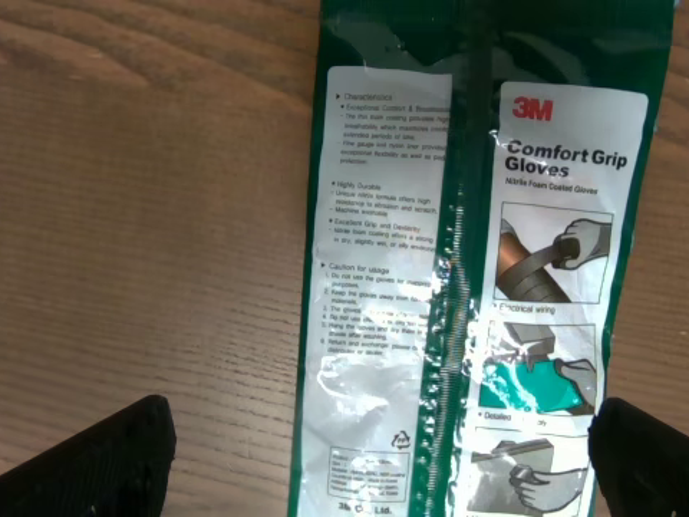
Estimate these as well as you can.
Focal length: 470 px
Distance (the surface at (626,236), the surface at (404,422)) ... 121 mm
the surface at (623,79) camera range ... 173 mm
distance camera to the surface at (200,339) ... 214 mm
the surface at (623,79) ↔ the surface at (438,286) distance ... 108 mm
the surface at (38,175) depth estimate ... 212 mm
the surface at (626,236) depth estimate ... 184 mm
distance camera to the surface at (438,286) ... 186 mm
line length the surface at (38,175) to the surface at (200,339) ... 100 mm
